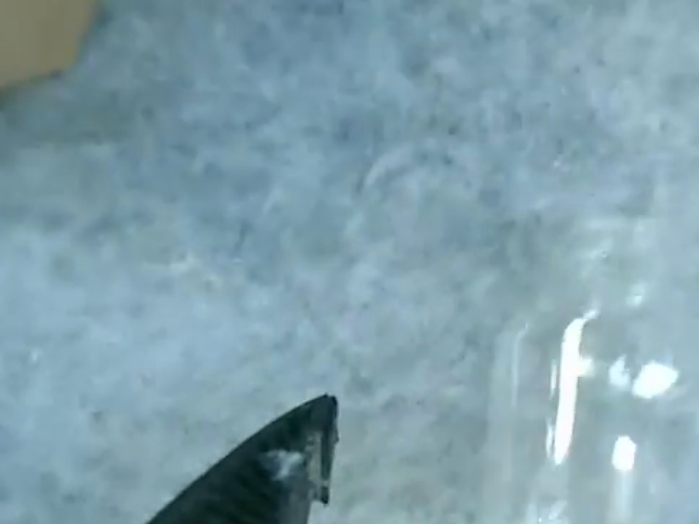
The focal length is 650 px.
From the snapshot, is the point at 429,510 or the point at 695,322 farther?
the point at 429,510

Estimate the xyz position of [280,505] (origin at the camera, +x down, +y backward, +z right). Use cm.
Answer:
(3.6, -9.7, -1.0)

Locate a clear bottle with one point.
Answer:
(604, 485)

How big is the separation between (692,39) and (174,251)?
0.366 ft

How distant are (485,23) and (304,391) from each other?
8.9cm

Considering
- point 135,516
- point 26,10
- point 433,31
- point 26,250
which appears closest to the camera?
point 26,10

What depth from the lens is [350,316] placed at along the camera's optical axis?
0.478 ft

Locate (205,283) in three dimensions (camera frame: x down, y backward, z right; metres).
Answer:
(0.005, -0.147, -0.032)

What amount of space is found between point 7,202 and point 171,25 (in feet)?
0.173

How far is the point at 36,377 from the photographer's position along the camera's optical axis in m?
0.161

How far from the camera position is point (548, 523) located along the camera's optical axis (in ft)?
0.526

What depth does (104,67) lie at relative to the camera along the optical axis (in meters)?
0.133

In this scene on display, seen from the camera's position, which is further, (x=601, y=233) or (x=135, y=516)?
(x=135, y=516)

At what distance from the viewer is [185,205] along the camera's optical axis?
0.141 meters

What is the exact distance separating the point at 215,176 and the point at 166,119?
1.4 cm

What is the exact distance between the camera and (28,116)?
0.138m

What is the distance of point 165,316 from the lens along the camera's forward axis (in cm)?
15.1

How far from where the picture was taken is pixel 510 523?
0.162 metres
